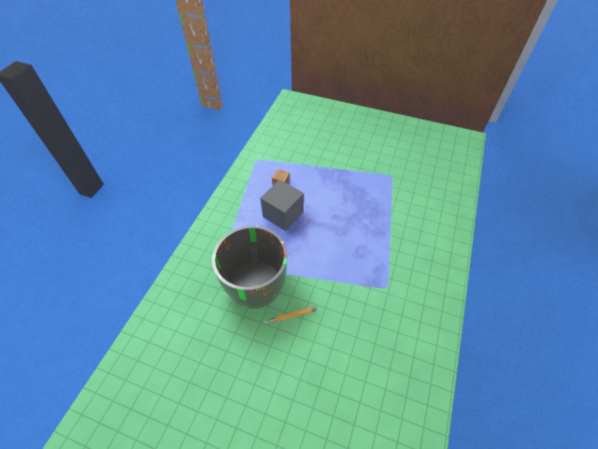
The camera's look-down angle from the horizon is 53 degrees.
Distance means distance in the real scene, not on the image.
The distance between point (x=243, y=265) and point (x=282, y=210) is 13.0 centimetres.
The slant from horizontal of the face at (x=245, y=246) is 83 degrees.
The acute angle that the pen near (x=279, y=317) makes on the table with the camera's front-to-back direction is 75 degrees.
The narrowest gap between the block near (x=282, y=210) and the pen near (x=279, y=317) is 17.5 centimetres.
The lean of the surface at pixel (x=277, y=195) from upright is 90 degrees.
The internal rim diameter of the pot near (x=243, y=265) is 11.5 centimetres.
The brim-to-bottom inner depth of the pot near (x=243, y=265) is 9.5 centimetres.
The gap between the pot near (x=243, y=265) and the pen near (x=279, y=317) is 2.5 centimetres.
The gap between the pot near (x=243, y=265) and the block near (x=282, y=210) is 7.0 centimetres.
